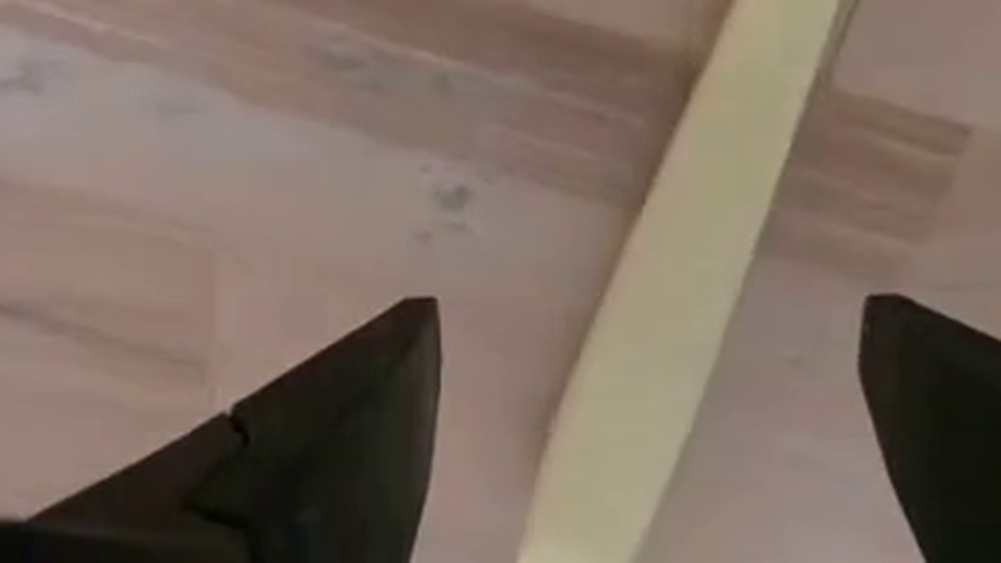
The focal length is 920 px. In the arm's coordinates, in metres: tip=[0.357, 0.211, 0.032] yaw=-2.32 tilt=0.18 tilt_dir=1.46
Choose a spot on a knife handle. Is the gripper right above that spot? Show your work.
Knife handle: pixel (641, 379)
Going straight down, the gripper lands at: (661, 208)
Offset right in the image ≈ -0.002 m
Offset up in the image ≈ -0.029 m
Image right, in the arm's axes = (cos(yaw), sin(yaw)) = (cos(-2.32), sin(-2.32)) = (-0.681, -0.732)
Image up, in the arm's axes = (-sin(yaw), cos(yaw)) = (0.732, -0.681)
Move = offset right × image right + offset up × image up = -0.002 × (-0.681, -0.732) + (-0.029) × (0.732, -0.681) = (-0.020, 0.021) m
Goal = tip + move = (0.357, 0.211) + (-0.020, 0.021) = (0.337, 0.232) m
Length of the move = √((-0.020)² + 0.021²) = 0.029 m
Lined up (within 0.02 m)? 0.029 ≥ 0.02, so no
